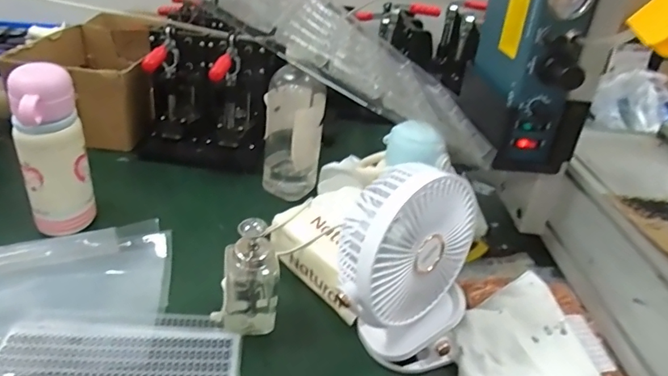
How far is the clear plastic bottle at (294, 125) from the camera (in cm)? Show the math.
Endpoints: (298, 68), (282, 199)
Actual size ≈ 19.9 cm
Size in pixels = √((298 − 282)² + (199 − 68)²) = 132 px
Focal length ≈ 450 px
Depth = focal length × actual size / size in pixels = 450 × 19.9 / 132 = 67.8 cm
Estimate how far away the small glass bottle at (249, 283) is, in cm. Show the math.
Endpoints: (264, 220), (239, 334)
Actual size ≈ 11.8 cm
Size in pixels = √((264 − 239)² + (334 − 220)²) = 117 px
Depth = focal length × actual size / size in pixels = 450 × 11.8 / 117 = 45.4 cm
